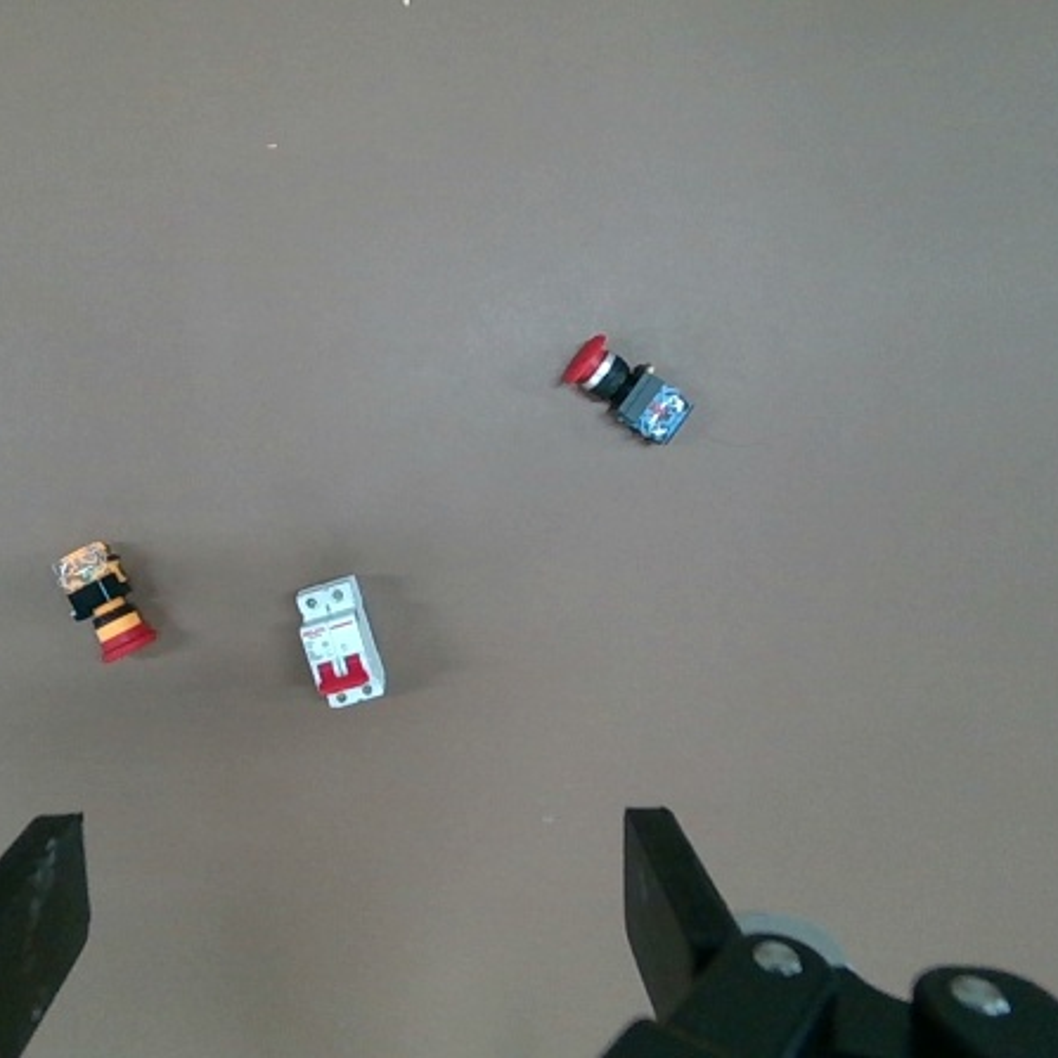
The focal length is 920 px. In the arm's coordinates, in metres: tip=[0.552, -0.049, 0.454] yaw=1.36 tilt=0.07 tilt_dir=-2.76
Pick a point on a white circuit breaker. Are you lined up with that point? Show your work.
White circuit breaker: at (339, 633)
Going straight down, the gripper lands at: (417, 540)
Gap right in the picture ~ -0.047 m
Gap up in the picture ~ -0.049 m
Picture right, in the arm's axes = (cos(yaw), sin(yaw)) = (cos(1.36), sin(1.36)) = (0.209, 0.978)
Picture up, in the arm's axes = (-sin(yaw), cos(yaw)) = (-0.978, 0.209)
Move = gap right * picture right + gap up * picture up = -0.047 * (0.209, 0.978) + (-0.049) * (-0.978, 0.209) = (0.038, -0.056) m
Target = tip + move = (0.552, -0.049) + (0.038, -0.056) = (0.590, -0.105) m
Distance to move = sqrt(0.038**2 + (-0.056)**2) = 0.068 m
Lined up (within 0.02 m)? 0.068 >= 0.02, so no
